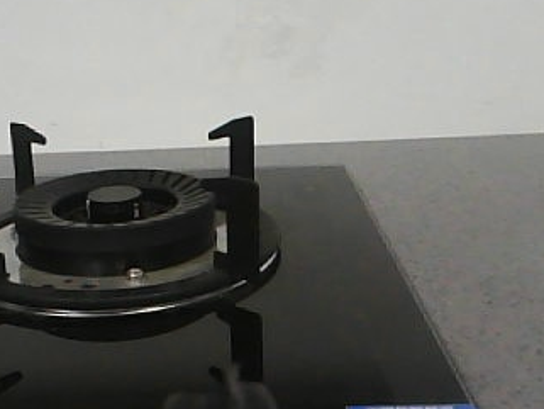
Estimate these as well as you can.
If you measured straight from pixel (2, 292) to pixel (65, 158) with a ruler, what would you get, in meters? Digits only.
0.339

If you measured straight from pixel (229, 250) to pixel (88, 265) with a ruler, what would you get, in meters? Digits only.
0.069

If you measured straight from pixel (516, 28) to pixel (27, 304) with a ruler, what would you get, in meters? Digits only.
0.512

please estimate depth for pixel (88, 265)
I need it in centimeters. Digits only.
39.9

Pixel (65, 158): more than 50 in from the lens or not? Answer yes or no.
no

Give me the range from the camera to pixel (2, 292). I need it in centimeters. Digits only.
38.2

